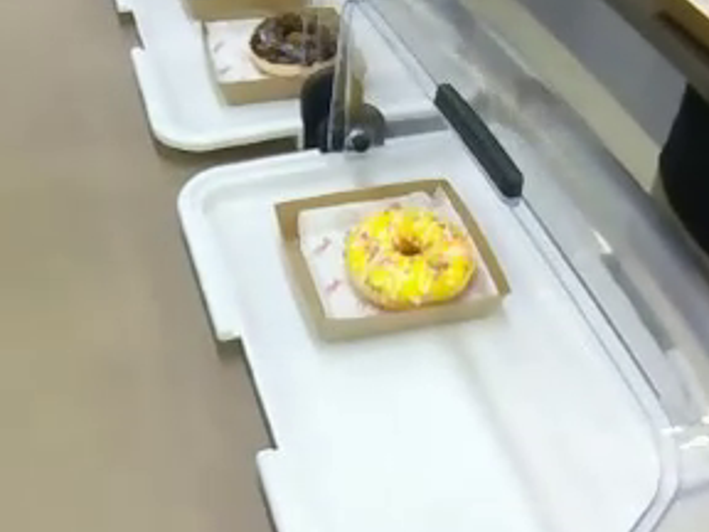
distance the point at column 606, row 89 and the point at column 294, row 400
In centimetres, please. 215.4
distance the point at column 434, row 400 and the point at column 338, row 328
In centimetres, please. 8.4
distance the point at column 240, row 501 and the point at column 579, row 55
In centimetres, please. 237.5
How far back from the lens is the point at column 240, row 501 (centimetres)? 52.9
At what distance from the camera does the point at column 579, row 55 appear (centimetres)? 263.5
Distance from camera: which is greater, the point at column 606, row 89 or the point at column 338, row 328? point at column 606, row 89
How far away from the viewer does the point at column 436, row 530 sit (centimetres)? 51.5
